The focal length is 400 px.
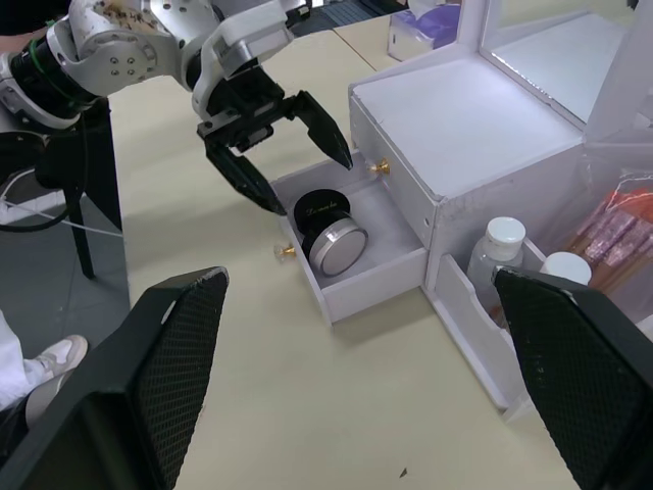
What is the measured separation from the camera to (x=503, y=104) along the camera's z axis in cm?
31.5

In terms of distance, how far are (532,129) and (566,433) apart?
26.6cm

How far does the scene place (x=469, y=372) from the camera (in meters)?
0.308

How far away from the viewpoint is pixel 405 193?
0.302 metres

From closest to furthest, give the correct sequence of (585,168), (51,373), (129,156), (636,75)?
(636,75), (585,168), (129,156), (51,373)

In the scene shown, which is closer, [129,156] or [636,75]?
[636,75]

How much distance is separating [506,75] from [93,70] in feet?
1.079

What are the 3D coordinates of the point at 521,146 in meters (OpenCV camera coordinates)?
(0.138, -0.065, 0.280)

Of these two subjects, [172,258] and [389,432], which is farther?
[172,258]

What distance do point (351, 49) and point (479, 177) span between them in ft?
1.582

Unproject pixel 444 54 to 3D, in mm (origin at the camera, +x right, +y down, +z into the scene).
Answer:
(110, -171, 368)

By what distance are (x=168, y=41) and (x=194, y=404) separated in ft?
0.968

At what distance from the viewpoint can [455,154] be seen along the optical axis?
284 mm

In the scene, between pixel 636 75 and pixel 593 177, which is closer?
pixel 636 75

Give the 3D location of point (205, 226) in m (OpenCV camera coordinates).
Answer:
(-0.127, -0.014, 0.425)

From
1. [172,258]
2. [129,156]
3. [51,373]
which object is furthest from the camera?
[51,373]

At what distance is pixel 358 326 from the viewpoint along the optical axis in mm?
339

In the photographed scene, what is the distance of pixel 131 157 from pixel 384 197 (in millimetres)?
334

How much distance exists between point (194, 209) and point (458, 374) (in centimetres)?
31.3

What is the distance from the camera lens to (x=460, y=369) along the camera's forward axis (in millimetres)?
310

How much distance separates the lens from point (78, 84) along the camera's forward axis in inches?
12.01

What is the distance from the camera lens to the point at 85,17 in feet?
0.909

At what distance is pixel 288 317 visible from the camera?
1.141ft
